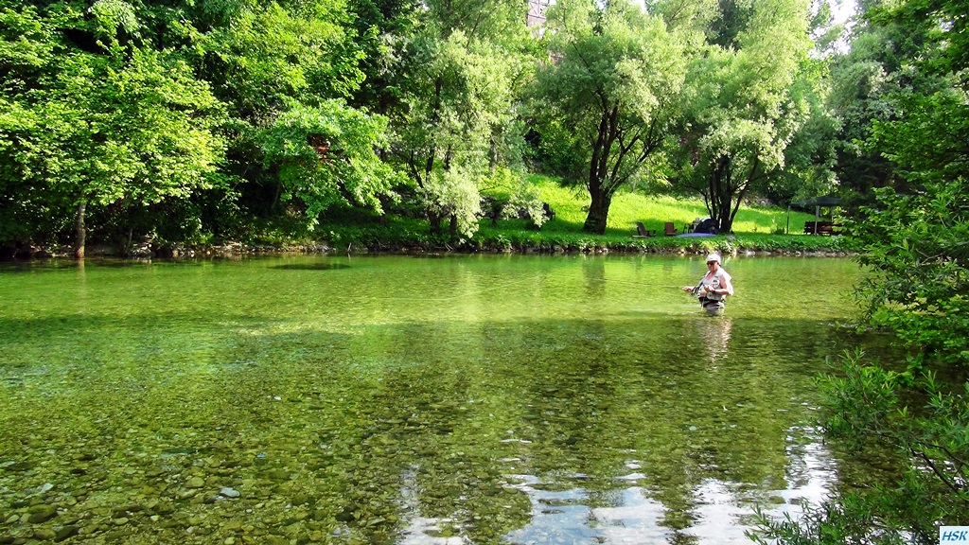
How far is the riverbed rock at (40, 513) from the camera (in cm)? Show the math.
Edge pixels: (27, 517), (57, 513)
Actual size ~ 20.7 cm
Apparent size = sqrt((57 - 27)**2 + (517 - 513)**2) = 30 px
Focal length ~ 610 px
Distance from the camera = focal length * actual size / apparent size = 610 * 20.7 / 30 = 420.9 cm
